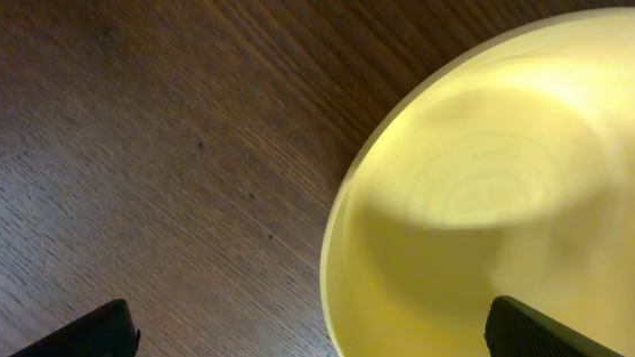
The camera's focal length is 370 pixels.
sideways and up-down fingertip shift to the yellow bowl near (507, 197):
Right: 7.1 cm, up: 1.0 cm.
forward gripper travel left to the yellow bowl near (507, 197):
4.9 cm.
